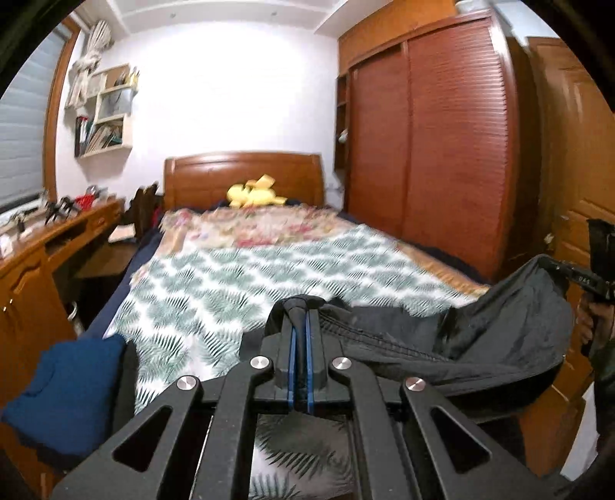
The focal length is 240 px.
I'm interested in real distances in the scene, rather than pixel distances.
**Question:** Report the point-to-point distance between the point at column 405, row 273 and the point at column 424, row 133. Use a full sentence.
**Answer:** The distance of the point at column 405, row 273 from the point at column 424, row 133 is about 0.814 m.

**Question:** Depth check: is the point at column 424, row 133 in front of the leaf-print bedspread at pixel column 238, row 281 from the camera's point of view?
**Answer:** no

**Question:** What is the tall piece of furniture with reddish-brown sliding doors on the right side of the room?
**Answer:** It is a large wooden wardrobe.

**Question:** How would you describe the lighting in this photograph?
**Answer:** The room is brightly and fairly evenly lit.

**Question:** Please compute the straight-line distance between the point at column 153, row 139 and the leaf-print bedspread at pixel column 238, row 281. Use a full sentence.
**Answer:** The estimated distance from the leaf-print bedspread at pixel column 238, row 281 to the point at column 153, row 139 is 1.602 m.

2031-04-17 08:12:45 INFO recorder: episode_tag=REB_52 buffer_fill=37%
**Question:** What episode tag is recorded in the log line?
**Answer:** The episode tag is REB_52.

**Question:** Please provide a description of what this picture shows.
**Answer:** The picture shows a bedroom with a wooden bed, a desk beneath a window and a wardrobe, while a dark garment is held up in the foreground by a gripper and a second device grasped by a hand on the right.

